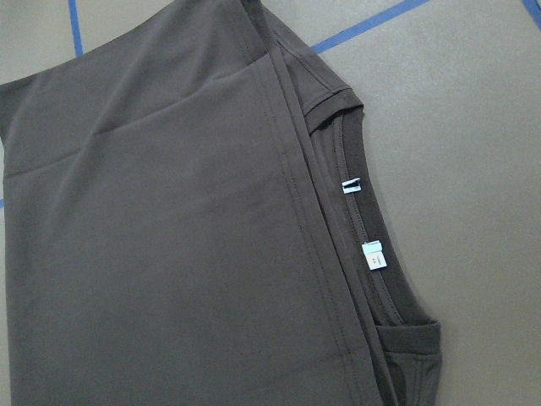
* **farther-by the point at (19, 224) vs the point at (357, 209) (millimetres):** 113
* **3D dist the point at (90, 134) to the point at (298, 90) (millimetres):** 220
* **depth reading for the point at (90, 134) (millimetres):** 400
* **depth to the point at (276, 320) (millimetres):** 291
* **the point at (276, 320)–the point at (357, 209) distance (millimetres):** 102
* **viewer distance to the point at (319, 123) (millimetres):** 317
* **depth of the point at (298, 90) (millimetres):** 332
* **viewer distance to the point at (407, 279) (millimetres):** 270
